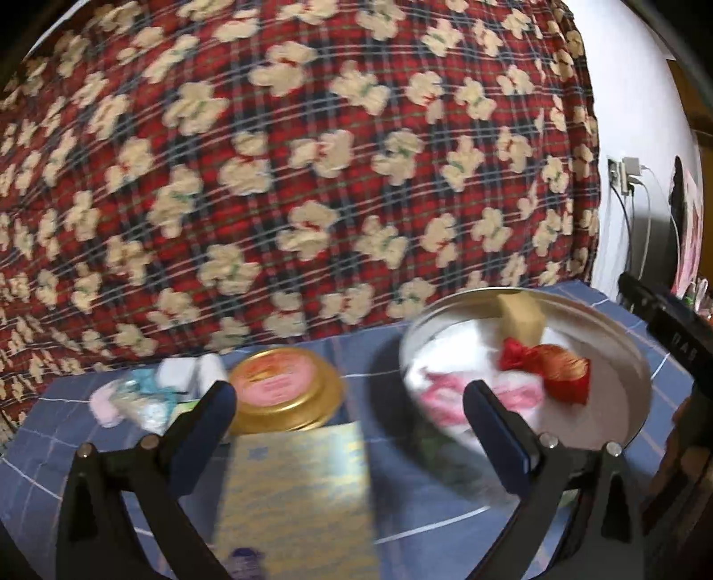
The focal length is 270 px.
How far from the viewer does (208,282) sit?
316mm

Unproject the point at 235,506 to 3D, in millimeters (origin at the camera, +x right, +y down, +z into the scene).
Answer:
(-68, 121, 120)

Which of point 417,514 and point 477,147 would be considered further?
point 477,147

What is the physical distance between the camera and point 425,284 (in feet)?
1.33

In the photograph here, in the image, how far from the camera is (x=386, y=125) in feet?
0.93

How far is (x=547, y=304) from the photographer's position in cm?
29.6

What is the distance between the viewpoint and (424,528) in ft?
0.45

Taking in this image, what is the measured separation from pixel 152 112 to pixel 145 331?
30.3 cm

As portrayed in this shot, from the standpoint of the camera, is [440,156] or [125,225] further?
[440,156]

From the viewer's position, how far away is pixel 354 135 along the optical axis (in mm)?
283

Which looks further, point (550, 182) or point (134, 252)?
point (550, 182)

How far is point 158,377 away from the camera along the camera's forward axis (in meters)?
0.28

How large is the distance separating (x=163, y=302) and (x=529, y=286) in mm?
617

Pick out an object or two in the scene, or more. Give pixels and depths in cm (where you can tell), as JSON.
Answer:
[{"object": "blue checked tabletop", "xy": [67, 450]}, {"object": "teddy-print quilt", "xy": [312, 178], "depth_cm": 29.4}]

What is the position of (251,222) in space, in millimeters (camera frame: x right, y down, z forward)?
(-116, -97, 299)

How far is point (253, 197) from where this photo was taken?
0.28 m

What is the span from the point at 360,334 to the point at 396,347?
2.49 inches

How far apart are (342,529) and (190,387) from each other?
10.38 inches
